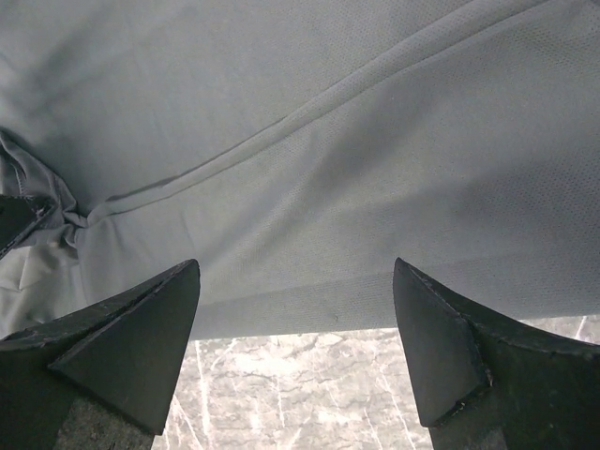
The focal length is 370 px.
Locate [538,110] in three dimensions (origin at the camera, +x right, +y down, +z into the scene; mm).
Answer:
(94, -46, 149)

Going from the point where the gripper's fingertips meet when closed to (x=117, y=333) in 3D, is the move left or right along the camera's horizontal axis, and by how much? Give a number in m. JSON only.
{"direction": "left", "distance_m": 0.039}

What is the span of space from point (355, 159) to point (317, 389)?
0.156m

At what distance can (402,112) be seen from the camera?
0.173 meters

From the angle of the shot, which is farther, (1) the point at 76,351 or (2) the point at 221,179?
(2) the point at 221,179

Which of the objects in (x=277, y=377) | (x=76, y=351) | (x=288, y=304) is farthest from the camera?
(x=277, y=377)

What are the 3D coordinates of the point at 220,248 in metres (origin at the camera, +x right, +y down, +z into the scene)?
(-0.059, 0.017, 0.250)

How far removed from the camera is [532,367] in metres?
0.055

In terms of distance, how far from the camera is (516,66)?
0.148 m

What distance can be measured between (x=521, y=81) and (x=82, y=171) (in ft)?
1.009

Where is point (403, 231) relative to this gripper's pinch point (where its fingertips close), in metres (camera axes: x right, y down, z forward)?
(0.055, -0.014, 0.040)

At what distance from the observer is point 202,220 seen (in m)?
0.251

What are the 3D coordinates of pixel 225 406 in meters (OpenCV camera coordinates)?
(-0.067, 0.149, 0.298)

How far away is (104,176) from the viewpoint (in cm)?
28.6

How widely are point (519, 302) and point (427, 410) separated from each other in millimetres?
96

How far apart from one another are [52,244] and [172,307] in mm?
293

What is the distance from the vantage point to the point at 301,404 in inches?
10.15

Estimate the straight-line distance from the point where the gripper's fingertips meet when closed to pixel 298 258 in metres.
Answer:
0.074

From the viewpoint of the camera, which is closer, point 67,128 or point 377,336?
point 377,336

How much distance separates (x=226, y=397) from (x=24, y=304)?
25.5cm

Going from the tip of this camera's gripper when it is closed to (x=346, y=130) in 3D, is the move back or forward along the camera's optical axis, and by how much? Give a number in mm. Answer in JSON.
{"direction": "forward", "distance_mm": 39}

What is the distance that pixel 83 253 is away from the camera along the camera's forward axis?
329mm

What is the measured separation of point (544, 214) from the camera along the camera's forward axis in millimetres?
158

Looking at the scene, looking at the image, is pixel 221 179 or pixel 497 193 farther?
pixel 221 179

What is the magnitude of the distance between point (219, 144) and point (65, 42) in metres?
0.152

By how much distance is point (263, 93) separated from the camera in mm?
203

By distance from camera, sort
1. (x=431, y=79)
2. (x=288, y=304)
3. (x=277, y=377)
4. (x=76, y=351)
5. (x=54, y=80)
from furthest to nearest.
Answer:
(x=54, y=80)
(x=277, y=377)
(x=288, y=304)
(x=431, y=79)
(x=76, y=351)
